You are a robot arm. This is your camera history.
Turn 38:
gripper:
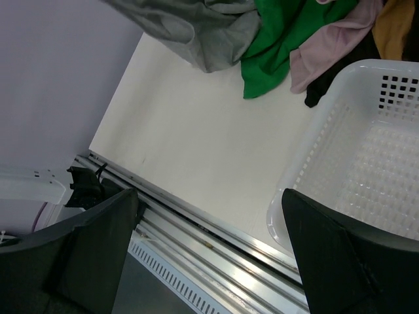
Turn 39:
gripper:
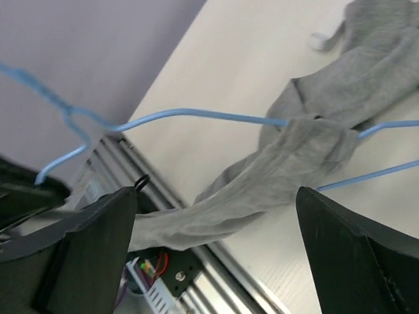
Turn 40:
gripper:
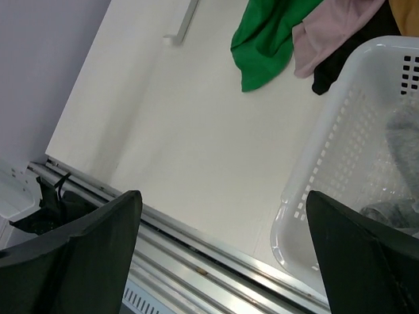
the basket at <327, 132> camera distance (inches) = 12.8
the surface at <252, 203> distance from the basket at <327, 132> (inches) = 7.0
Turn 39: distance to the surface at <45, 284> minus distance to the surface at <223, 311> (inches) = -13.9
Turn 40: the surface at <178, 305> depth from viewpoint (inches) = 18.9
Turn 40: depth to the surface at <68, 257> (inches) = 3.2
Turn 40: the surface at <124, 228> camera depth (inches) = 4.9
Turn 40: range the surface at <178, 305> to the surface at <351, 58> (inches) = 16.6
